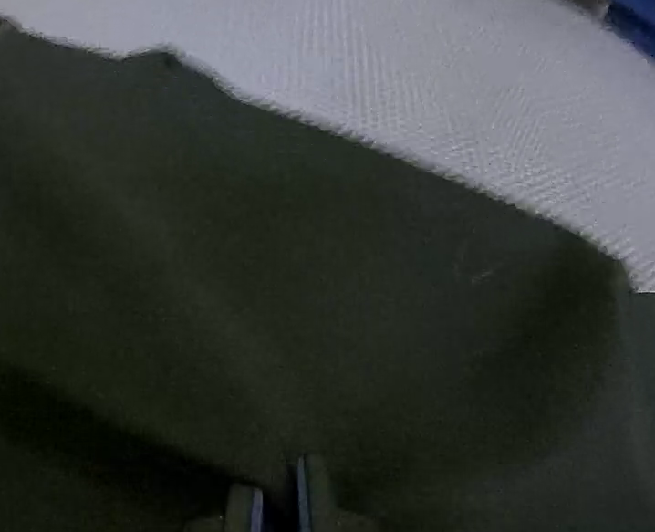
the point at (526, 1) distance from viewpoint: 39.8 cm
the point at (25, 387) distance from viewpoint: 15.7 cm
the point at (484, 46) distance from viewpoint: 34.4 cm
the point at (257, 5) distance from viewpoint: 33.6 cm
